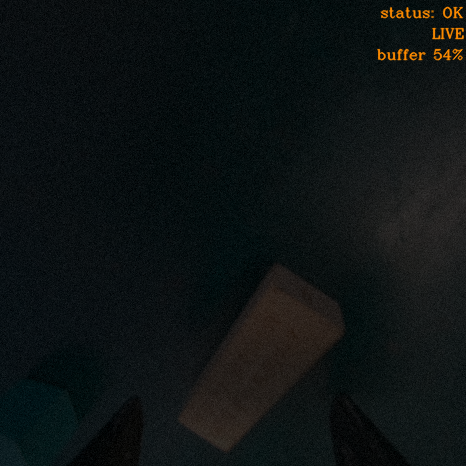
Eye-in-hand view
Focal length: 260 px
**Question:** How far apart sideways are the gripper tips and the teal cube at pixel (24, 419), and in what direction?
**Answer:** 0.102 m left

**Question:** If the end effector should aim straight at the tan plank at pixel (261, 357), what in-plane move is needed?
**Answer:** 0.009 m right, then 0.025 m up

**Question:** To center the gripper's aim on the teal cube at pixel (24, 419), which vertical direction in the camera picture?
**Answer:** Down

